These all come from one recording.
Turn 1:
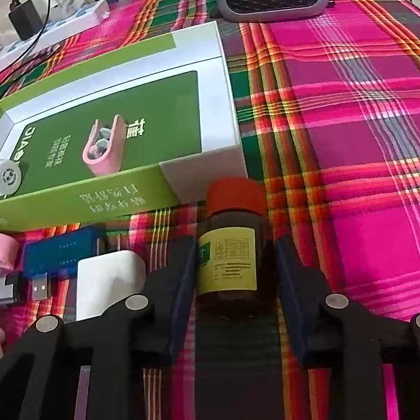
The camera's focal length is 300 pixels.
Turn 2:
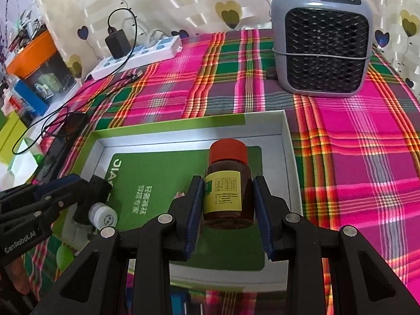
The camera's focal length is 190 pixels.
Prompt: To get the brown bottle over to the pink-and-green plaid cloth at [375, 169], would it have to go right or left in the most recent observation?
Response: right

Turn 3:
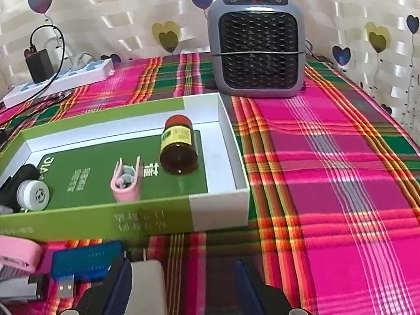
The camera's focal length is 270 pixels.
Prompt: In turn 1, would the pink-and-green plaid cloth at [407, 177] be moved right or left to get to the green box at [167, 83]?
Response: left

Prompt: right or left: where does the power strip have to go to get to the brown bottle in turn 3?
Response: right

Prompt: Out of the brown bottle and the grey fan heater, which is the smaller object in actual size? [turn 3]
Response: brown bottle

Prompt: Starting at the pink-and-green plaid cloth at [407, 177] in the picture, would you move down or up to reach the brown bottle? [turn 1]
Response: down

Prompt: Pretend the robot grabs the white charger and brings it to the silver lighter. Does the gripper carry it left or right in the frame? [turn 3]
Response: left

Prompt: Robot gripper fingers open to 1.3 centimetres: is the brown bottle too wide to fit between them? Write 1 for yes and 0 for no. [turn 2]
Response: 1

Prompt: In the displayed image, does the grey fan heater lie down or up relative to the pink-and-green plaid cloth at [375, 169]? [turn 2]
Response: up

